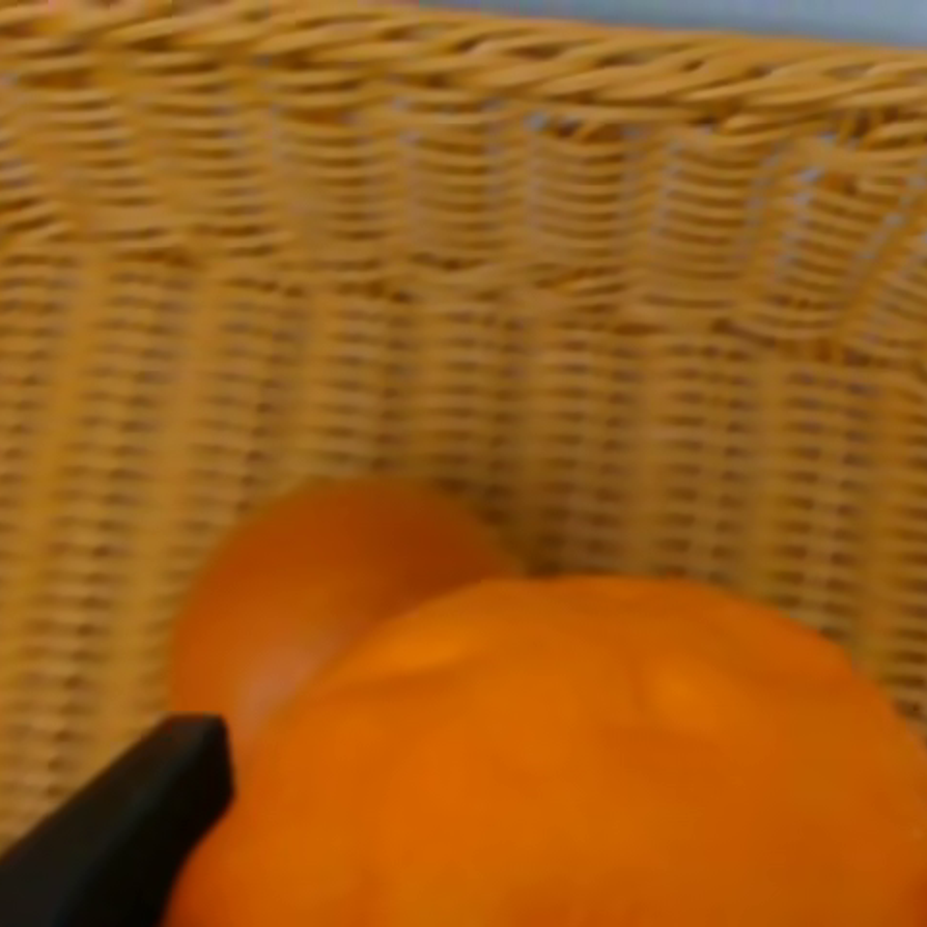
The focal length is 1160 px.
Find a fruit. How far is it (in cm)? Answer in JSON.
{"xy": [335, 559], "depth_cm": 20.1}
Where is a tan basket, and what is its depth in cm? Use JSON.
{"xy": [785, 323], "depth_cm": 26.6}
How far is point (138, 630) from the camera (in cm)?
25.2
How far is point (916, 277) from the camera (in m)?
0.248
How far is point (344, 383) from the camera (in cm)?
26.8
